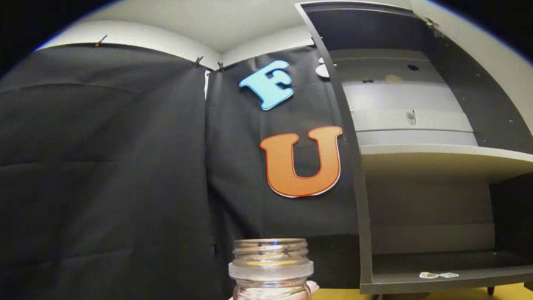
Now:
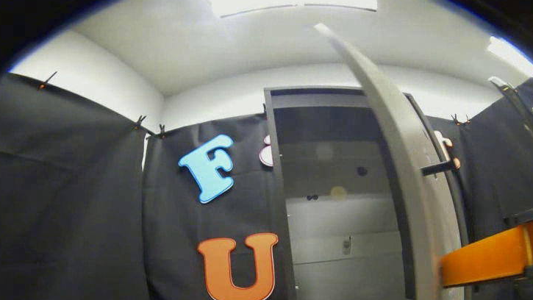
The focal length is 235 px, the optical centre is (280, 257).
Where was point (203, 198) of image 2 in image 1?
[265, 106]
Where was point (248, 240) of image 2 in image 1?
[311, 133]
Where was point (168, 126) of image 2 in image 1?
[226, 63]
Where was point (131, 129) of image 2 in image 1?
[191, 66]
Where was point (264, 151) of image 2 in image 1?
[319, 67]
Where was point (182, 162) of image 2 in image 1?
[243, 83]
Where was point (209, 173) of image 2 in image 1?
[269, 88]
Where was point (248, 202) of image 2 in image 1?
[310, 105]
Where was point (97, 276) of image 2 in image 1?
[154, 172]
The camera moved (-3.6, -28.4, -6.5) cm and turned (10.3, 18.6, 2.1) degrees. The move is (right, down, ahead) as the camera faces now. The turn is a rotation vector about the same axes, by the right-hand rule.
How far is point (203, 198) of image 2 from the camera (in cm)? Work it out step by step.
Match in image 1: (265, 106)
Lens distortion: too large to triangulate
Estimated depth ≈ 90.2 cm
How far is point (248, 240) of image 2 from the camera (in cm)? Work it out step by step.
Match in image 1: (311, 133)
Lens distortion: too large to triangulate
Estimated depth ≈ 86.1 cm
